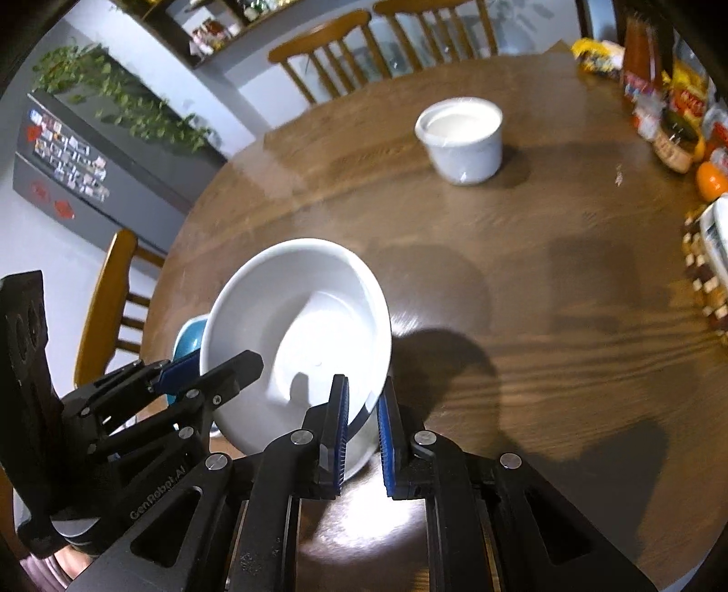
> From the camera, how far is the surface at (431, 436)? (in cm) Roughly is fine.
Approximately 8 cm.
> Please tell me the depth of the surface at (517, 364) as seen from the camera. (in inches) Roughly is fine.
Approximately 7 in.
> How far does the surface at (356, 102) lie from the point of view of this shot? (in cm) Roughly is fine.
Approximately 41 cm.
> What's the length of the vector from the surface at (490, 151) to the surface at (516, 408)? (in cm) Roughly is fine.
Approximately 22 cm.
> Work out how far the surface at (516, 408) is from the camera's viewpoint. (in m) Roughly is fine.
Approximately 0.17 m.
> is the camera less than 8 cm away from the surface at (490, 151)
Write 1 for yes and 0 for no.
0
